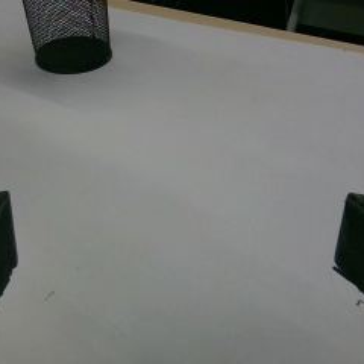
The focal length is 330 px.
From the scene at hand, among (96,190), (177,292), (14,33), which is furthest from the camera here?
(14,33)

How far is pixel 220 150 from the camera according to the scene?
0.250m

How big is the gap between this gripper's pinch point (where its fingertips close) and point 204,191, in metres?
0.107

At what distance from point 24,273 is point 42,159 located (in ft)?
0.303

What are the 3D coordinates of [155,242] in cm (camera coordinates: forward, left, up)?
(18.8, 1.5, -3.4)

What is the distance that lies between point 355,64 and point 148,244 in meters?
0.309

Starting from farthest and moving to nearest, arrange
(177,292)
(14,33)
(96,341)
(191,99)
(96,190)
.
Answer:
(14,33)
(191,99)
(96,190)
(177,292)
(96,341)

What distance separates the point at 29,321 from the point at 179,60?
293 mm

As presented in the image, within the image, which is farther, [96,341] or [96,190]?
[96,190]

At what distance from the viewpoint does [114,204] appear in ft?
0.675

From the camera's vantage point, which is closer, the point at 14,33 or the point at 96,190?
the point at 96,190

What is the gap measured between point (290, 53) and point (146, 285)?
31.5 centimetres

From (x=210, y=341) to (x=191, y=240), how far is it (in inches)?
2.19

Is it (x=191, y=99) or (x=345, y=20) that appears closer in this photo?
(x=191, y=99)

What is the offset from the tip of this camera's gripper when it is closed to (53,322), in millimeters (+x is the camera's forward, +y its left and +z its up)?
(38, 57, -61)

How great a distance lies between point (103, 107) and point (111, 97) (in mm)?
16

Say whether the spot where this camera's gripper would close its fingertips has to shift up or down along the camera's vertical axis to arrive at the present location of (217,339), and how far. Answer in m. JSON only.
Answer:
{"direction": "down", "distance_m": 0.066}

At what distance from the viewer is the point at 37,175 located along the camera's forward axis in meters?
0.219

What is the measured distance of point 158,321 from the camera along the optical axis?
156 millimetres

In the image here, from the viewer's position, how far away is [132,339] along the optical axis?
149 mm

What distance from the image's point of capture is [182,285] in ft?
0.560

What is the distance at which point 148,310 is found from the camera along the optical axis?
6.30 inches

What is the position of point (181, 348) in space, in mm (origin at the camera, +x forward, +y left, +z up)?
(149, 1, -75)

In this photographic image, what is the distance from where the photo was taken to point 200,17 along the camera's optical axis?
509 mm

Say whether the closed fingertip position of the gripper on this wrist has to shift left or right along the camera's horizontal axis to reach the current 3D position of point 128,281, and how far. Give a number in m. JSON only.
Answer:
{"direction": "left", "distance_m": 0.024}

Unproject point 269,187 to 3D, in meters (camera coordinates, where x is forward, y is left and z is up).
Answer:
(0.226, -0.057, -0.003)

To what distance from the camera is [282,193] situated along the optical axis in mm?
223
